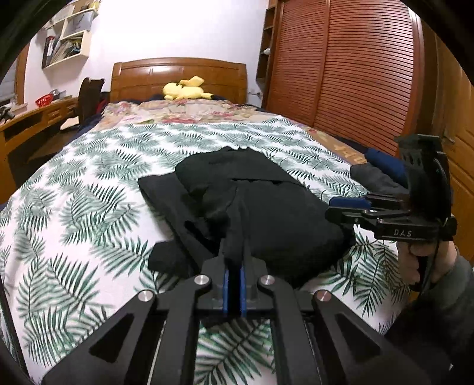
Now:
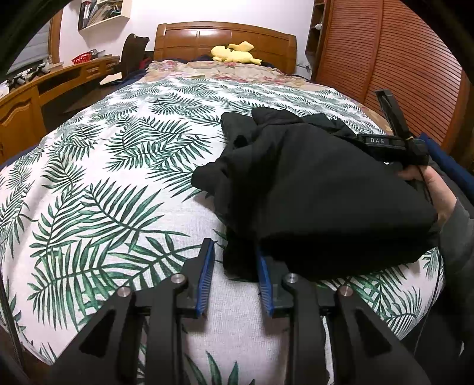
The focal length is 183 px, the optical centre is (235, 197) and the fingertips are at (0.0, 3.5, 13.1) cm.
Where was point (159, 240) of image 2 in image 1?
[97, 310]
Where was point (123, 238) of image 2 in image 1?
[76, 308]
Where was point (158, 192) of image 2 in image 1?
[96, 268]
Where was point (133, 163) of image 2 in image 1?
[79, 237]
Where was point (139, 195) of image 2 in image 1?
[83, 271]
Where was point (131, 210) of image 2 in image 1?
[79, 285]
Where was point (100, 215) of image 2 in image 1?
[60, 287]
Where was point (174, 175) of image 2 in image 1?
[108, 251]
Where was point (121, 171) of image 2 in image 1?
[70, 246]
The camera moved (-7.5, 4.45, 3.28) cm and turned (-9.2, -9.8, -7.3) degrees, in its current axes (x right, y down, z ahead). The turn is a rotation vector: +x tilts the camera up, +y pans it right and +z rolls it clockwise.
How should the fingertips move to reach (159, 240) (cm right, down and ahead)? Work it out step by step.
Same point in image 1: (97, 310)
Lens distortion: too large to triangulate
Depth ≈ 12.9 cm
Right of the camera ≈ -5.9 cm
Down from the camera ≈ 3.3 cm
From the fingertips = (right, down, depth) - fingertips = (-5.9, 3.3, 12.9) - (0.0, 3.5, 13.1) = (-5.9, -0.2, -0.2) cm
Between the fingers? no
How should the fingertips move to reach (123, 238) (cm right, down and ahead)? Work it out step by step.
Same point in image 1: (76, 308)
Lens distortion: too large to triangulate
Depth ≈ 12.2 cm
Right of the camera ≈ -8.8 cm
Down from the camera ≈ 3.3 cm
From the fingertips = (right, down, depth) - fingertips = (-8.8, 3.3, 12.2) - (0.0, 3.5, 13.1) = (-8.8, -0.2, -0.9) cm
Between the fingers? no
